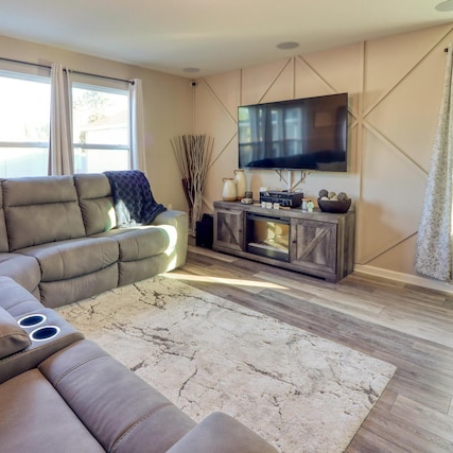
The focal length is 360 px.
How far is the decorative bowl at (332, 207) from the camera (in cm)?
378.3
